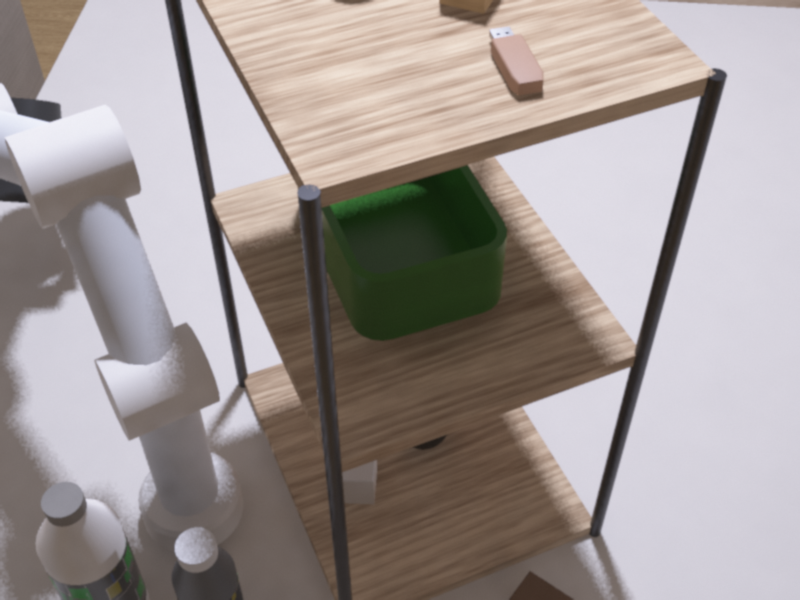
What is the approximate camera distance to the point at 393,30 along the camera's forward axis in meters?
0.605

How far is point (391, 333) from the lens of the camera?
0.761 m

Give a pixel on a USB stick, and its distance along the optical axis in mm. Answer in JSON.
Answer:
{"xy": [516, 61], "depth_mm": 568}

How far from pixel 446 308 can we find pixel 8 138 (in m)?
0.329

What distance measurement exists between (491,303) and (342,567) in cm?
22.5

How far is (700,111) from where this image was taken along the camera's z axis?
592 millimetres

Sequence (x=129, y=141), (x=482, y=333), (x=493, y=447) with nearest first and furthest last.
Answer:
1. (x=482, y=333)
2. (x=493, y=447)
3. (x=129, y=141)

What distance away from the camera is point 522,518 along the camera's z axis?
37.06 inches

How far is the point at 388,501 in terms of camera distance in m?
0.953

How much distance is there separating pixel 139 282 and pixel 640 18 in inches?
15.61

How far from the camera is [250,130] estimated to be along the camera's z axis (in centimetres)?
132.1

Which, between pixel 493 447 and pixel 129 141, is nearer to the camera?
pixel 493 447

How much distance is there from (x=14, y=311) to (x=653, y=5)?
959mm

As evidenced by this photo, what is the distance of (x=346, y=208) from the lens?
2.799 feet

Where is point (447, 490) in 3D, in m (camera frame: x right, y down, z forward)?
(0.043, 0.173, 0.961)

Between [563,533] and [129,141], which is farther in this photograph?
[129,141]

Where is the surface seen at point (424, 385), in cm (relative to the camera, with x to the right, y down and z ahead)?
(1.7, 6.0, 73.8)

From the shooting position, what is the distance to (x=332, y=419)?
0.648m
